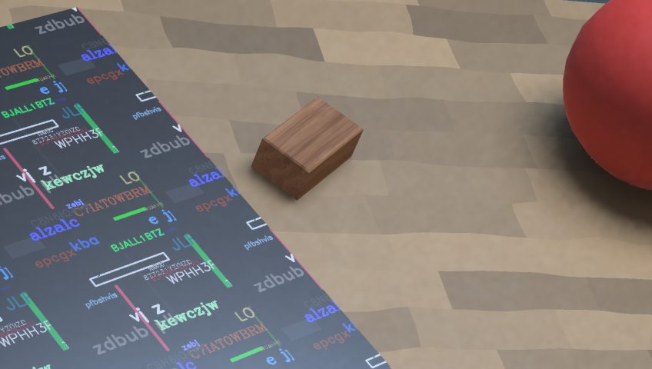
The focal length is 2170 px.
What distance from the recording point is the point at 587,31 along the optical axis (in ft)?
2.698

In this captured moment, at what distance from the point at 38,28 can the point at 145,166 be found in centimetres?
7.1

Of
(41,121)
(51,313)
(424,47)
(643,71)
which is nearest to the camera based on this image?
(51,313)

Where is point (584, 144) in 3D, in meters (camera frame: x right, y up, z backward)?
(0.098, 0.015, -0.826)

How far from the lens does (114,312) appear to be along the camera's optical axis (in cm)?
67.1

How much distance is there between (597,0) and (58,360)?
49.5 centimetres

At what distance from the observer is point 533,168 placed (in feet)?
2.734

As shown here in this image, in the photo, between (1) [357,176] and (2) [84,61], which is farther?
(1) [357,176]

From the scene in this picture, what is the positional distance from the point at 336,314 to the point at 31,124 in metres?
0.120

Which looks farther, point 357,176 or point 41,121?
point 357,176

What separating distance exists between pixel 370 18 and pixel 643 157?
131 mm

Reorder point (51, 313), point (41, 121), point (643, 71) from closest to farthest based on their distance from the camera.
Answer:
point (51, 313)
point (41, 121)
point (643, 71)

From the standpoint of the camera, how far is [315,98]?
2.618ft

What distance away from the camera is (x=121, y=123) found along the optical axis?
73.3 cm

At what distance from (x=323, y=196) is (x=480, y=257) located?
0.061 metres

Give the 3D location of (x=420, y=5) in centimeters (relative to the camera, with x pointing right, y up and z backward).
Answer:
(3.8, 7.3, -88.5)

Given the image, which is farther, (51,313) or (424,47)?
(424,47)

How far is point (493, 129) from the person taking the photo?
843 mm

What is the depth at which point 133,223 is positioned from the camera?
0.701 metres

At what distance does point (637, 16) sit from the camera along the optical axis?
807 millimetres

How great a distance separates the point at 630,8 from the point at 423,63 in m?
0.090

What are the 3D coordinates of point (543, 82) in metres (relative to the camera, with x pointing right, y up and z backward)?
(0.087, 0.041, -0.874)

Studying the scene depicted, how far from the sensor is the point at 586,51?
81.6cm
